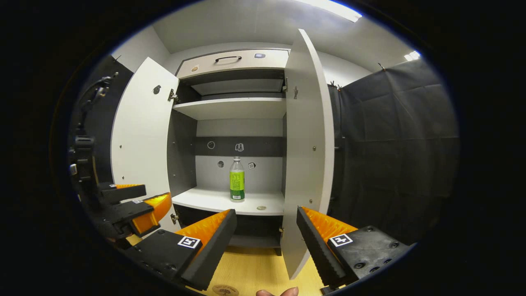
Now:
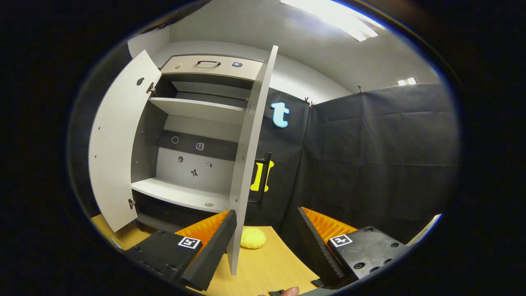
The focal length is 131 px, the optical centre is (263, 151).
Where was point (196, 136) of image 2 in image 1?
[233, 137]
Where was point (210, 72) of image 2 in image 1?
[233, 68]
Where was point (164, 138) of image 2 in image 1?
[199, 145]
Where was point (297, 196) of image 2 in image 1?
[346, 185]
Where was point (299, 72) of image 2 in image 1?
hidden
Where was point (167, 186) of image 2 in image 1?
[211, 194]
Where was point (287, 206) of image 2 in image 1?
[337, 197]
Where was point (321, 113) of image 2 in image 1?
[352, 94]
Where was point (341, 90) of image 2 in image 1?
[361, 70]
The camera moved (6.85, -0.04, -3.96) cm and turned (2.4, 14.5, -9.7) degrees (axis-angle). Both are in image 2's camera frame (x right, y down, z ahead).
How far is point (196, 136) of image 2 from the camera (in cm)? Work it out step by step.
In image 1: (233, 137)
Lens distortion: too large to triangulate
Depth by eye ≈ 68.0 cm
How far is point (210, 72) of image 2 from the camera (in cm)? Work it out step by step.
In image 1: (233, 68)
Lens distortion: too large to triangulate
Depth by eye ≈ 43.0 cm
